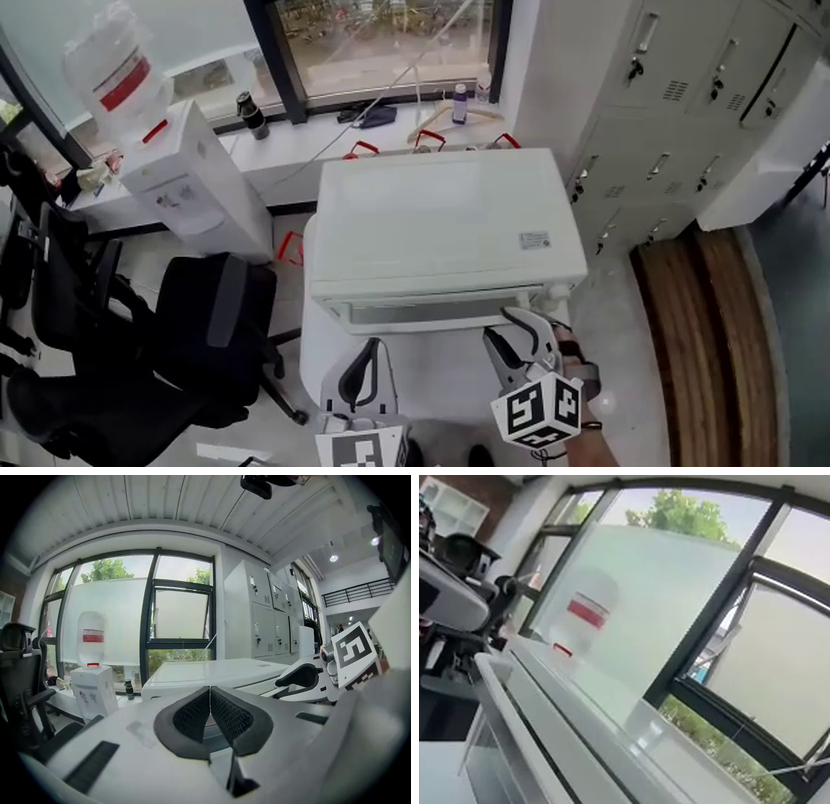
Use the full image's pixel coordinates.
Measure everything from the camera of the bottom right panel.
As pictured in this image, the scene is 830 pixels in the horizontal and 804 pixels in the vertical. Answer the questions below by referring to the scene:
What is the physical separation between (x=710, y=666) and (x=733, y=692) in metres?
0.198

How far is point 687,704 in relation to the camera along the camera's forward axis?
1.176 meters

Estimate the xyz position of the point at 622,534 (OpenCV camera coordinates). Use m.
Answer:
(-0.001, -0.916, 2.075)

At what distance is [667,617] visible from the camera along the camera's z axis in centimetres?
149.6

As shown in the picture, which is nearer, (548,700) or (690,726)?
(548,700)

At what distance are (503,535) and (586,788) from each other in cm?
356.4

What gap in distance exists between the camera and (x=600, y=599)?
113.8 centimetres

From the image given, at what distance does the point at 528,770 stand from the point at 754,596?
1.519 meters

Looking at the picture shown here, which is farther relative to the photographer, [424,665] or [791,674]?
[791,674]

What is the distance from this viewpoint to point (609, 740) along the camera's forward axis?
0.137 metres

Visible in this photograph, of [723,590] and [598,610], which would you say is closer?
[598,610]

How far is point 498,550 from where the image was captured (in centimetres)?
286.7

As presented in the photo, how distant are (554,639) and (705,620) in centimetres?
80.0

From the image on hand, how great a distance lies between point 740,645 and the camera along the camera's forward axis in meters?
1.299

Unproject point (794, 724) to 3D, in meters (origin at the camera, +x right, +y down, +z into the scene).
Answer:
(0.856, 0.354, 0.978)

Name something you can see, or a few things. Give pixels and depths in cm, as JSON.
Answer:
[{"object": "handle bar", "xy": [552, 788], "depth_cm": 9.8}]

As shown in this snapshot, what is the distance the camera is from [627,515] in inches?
85.15

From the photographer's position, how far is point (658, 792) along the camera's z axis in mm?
113
